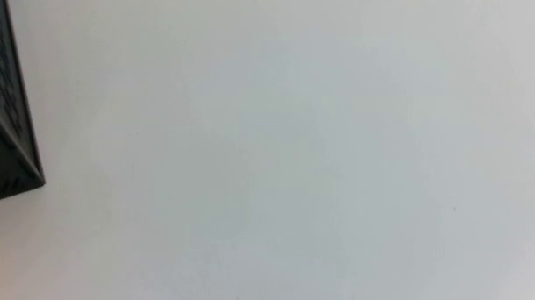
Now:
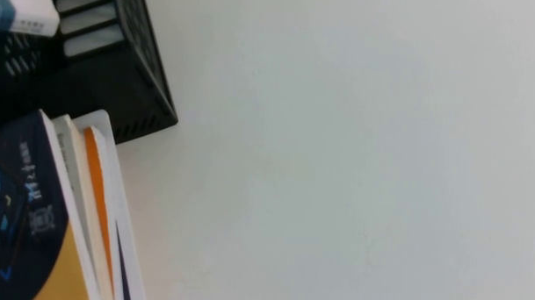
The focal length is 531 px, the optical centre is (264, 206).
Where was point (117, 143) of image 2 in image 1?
out of view
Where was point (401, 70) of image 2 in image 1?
[271, 143]
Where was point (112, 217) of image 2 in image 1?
out of view
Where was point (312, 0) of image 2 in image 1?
[189, 72]
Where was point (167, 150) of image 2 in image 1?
[31, 213]
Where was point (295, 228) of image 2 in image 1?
[164, 295]
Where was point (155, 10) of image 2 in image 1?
[28, 70]
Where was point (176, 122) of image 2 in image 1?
[43, 184]
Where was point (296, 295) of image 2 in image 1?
out of view
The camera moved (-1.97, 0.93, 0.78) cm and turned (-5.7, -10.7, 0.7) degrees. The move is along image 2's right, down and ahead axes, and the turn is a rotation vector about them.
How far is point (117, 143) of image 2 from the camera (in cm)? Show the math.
In image 1: out of view, so can't triangulate
Estimated depth ≈ 40.3 cm
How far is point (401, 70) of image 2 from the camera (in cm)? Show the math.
In image 1: (271, 143)
Lens distortion: small
Without the rotation = (271, 143) rotated by (5.7, 10.7, -0.7) degrees = (372, 86)
Disparity in x = 372 - 401 = -29 px
Pixels from centre = 372 - 264 = 108 px
Depth = (focal length × move right - pixels from centre × move ahead) / disparity = (531 × (-1.97) - 108 × 0.78) / (-29) = (-1046.07 - 84.24) / (-29) = -1130.31 / (-29) = 39.0 cm
